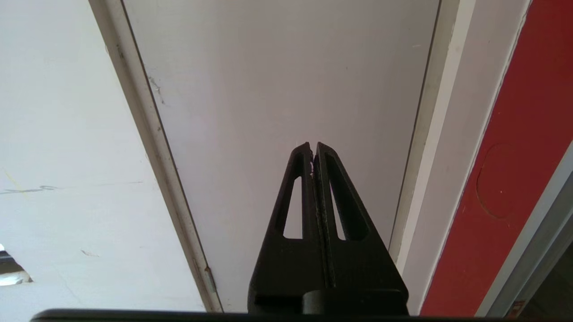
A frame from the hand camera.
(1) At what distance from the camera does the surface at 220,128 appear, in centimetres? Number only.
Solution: 58.2
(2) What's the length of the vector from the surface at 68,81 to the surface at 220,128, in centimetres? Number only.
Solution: 26.2
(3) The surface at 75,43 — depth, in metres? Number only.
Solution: 0.461
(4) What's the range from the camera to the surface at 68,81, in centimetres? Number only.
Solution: 49.3
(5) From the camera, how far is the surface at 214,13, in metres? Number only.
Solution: 0.472
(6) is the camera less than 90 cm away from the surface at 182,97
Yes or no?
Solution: Yes.
